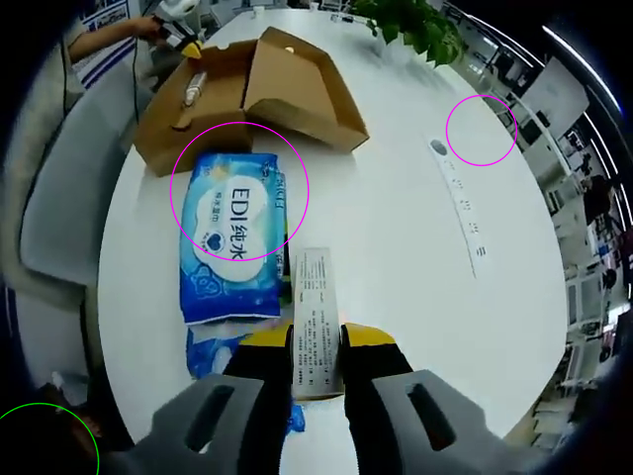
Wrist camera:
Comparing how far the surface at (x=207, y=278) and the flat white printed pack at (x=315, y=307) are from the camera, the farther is the surface at (x=207, y=278).
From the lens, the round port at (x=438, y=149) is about 33.2 cm away.
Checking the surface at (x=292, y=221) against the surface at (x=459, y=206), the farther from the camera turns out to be the surface at (x=459, y=206).
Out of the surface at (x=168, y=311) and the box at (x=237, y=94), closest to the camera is the surface at (x=168, y=311).
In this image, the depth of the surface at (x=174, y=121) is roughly 26.3 cm.
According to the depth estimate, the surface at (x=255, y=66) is 22.3 cm from the camera.
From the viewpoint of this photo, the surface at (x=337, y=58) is 43.0 cm away.
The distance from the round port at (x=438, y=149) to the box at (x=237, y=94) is 40.1 cm.
